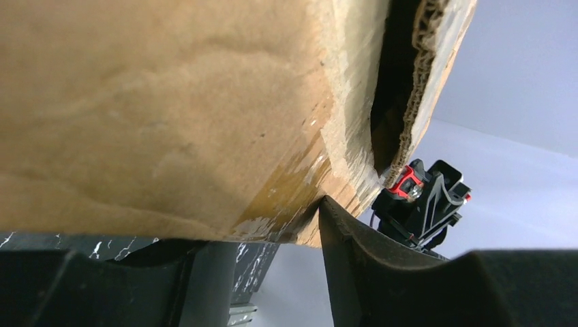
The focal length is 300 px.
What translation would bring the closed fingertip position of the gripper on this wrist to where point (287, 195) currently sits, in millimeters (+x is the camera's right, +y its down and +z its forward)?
(4, -7, -43)

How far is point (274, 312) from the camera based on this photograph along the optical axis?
0.809m

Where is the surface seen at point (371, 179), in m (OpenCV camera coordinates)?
(0.053, 0.008, 0.179)

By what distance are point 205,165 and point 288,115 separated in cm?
2.7

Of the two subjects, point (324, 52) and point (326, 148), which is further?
point (326, 148)

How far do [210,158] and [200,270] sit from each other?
0.033m

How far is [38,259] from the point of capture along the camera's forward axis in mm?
33

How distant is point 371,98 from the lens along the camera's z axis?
0.116 m

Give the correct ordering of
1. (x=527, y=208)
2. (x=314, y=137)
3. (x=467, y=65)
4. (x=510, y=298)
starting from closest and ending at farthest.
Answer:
(x=510, y=298) → (x=314, y=137) → (x=467, y=65) → (x=527, y=208)

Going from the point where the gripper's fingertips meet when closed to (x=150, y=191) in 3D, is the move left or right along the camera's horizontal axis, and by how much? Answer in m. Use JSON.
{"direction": "left", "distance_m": 0.025}

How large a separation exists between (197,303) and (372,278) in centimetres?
4.6

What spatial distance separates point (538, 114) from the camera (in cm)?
74.6

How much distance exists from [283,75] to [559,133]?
3.309 ft

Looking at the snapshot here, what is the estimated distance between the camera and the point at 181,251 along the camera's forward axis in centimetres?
7.7

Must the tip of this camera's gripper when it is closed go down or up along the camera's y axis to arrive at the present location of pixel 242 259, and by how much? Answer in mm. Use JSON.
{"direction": "down", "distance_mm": 178}

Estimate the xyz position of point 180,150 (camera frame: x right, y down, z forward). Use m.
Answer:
(-0.021, -0.003, 0.060)

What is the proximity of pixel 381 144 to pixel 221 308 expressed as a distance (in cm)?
11.0

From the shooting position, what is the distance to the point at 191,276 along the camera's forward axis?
0.072 m

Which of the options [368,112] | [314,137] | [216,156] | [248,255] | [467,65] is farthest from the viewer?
[467,65]

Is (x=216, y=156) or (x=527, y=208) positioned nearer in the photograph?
(x=216, y=156)

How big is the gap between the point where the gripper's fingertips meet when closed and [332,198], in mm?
28

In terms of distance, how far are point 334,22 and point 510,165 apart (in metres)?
0.984

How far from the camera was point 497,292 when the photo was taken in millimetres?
31

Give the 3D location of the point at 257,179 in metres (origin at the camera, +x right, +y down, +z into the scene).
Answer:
(-0.008, 0.004, 0.086)

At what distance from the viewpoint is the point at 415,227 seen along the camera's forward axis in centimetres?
33.1

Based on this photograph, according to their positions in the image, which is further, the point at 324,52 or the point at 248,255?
the point at 248,255

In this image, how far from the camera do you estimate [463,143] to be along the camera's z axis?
88.2 cm
